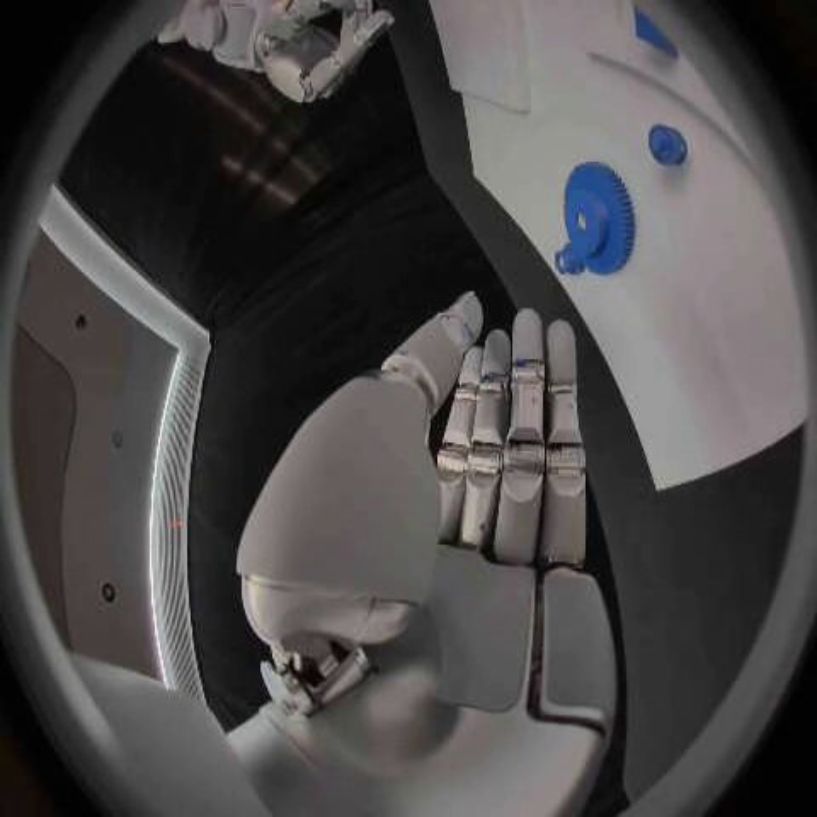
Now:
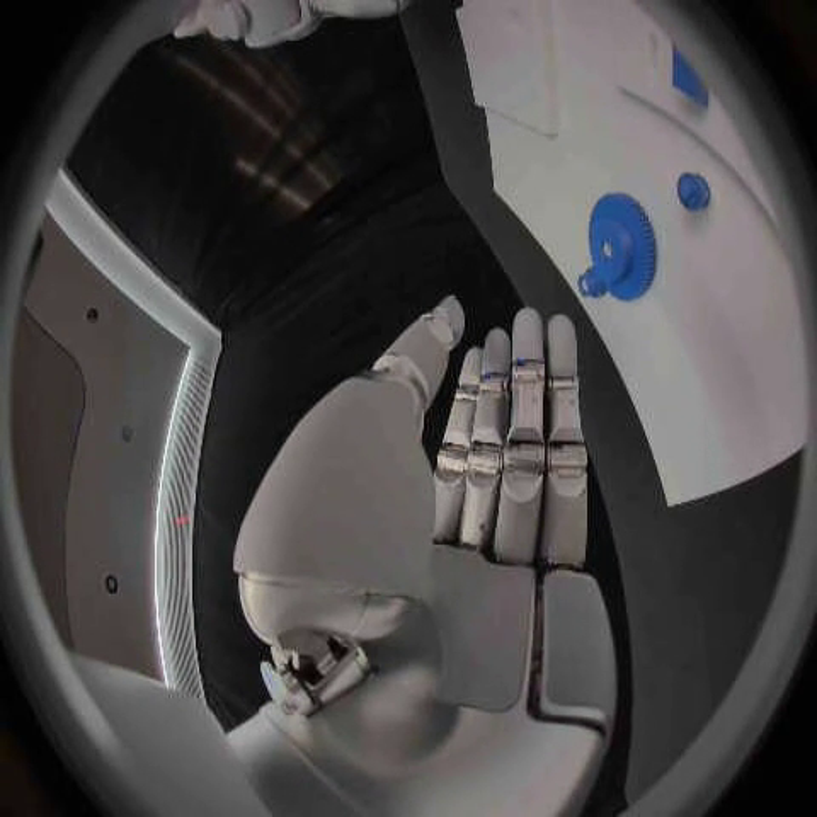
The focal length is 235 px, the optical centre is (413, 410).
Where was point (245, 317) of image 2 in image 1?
[233, 316]
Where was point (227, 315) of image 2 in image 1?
[214, 315]
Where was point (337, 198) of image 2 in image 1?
[323, 193]
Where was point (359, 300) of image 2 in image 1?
[346, 294]
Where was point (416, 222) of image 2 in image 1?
[402, 214]
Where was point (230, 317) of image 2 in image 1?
[217, 317]
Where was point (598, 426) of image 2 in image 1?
[583, 411]
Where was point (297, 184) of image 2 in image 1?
[282, 180]
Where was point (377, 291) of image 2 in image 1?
[363, 285]
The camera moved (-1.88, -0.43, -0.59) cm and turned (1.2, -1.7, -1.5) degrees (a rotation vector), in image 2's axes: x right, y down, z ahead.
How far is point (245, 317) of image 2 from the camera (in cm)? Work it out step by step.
Same point in image 1: (233, 316)
Lens distortion: too large to triangulate
Depth by eye ~ 132.6 cm
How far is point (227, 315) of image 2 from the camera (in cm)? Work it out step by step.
Same point in image 1: (214, 315)
Lens distortion: too large to triangulate
Depth by eye ~ 136.1 cm
